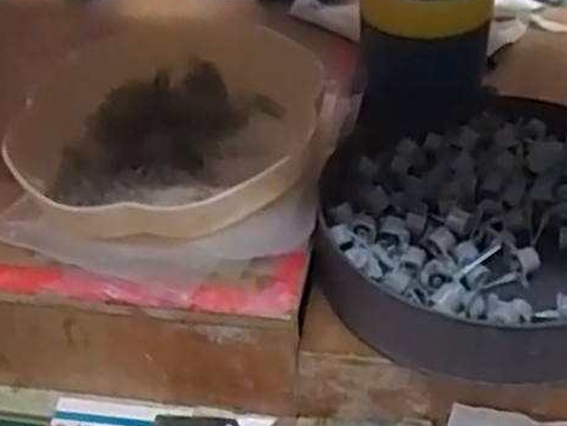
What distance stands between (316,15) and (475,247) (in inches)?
11.27

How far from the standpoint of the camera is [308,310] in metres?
0.520

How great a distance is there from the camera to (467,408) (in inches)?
19.66

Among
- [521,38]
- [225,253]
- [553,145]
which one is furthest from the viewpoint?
[521,38]

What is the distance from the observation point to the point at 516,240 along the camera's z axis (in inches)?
20.74

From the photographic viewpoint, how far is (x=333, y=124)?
579 millimetres

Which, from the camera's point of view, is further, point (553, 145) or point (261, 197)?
point (553, 145)

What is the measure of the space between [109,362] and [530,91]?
38.9 cm

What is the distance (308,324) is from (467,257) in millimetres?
102

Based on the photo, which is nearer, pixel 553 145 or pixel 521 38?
pixel 553 145

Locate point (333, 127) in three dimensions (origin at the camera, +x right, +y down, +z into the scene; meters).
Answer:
(0.033, -0.055, 0.578)

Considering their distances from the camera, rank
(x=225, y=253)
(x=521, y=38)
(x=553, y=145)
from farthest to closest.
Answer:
1. (x=521, y=38)
2. (x=553, y=145)
3. (x=225, y=253)

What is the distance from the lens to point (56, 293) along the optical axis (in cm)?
49.2

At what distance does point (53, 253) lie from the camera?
1.691 feet

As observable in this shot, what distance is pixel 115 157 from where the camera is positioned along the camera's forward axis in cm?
54.0

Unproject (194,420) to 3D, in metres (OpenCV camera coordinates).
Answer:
(-0.056, 0.131, 0.534)

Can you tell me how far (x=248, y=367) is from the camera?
0.508m

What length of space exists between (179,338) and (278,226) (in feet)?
0.285

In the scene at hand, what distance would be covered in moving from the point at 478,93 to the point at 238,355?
0.841 feet

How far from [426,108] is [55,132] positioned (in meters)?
0.249

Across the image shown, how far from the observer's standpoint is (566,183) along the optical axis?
551 mm

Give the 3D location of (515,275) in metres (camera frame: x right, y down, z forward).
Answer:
(0.137, 0.037, 0.508)
